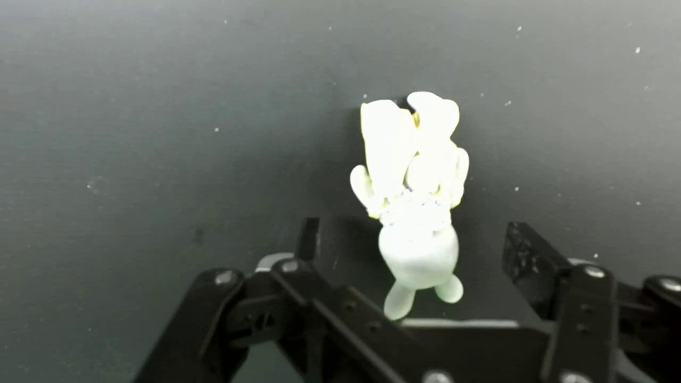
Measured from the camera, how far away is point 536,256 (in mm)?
137

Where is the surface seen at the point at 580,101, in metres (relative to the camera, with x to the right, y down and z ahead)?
(0.102, -0.039, 0.167)

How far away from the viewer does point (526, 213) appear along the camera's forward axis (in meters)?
0.184

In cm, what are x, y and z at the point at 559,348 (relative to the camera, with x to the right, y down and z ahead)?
(4.3, 3.1, 7.8)

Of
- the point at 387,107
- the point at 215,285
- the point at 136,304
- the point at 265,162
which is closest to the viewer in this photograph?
the point at 215,285

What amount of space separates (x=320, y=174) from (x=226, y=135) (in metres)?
0.044

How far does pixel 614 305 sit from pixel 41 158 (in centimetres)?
21.9

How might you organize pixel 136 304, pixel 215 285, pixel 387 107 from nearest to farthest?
pixel 215 285
pixel 387 107
pixel 136 304

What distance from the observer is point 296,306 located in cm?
10.1

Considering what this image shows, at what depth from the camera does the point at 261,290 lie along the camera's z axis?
0.377ft

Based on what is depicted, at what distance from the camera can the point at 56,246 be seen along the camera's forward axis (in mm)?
188

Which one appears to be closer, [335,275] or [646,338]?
[646,338]

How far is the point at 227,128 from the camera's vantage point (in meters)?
0.170

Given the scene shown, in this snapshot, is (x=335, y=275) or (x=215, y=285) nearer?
(x=215, y=285)

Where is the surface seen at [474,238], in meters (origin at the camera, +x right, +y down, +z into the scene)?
(0.063, 0.021, 0.187)

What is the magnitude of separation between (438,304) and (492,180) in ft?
0.225

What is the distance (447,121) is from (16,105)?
0.589ft

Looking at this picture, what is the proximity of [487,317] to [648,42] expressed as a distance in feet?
0.469

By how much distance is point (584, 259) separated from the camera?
0.193 meters

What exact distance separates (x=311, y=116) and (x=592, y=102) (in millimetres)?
121

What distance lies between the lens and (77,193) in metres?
0.179

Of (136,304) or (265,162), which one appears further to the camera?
(136,304)

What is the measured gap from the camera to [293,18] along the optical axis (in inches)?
6.10
